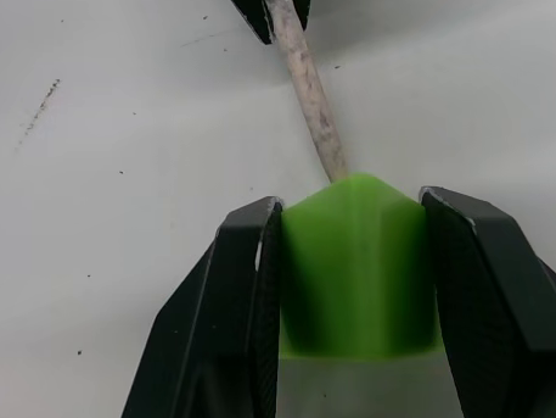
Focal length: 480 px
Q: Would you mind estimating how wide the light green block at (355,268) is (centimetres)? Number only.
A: 2.7
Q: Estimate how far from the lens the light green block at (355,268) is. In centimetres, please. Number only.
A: 7.9
